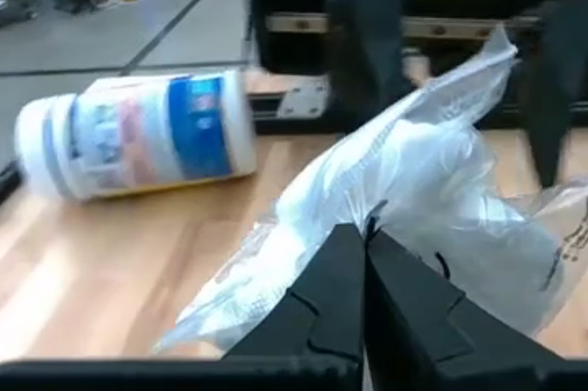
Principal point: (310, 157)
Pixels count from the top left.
Input: With axes x right, y down, z forward, give the vector in cm that goes from the camera to the lumpy white packet.
Output: (2.7, 0.6, 11.0)
Input: Taking the camera as the origin, where is the blue label? Express it as x, y, z in cm along x right, y down, z forward.
Output: (-9.9, -2.6, 48.6)
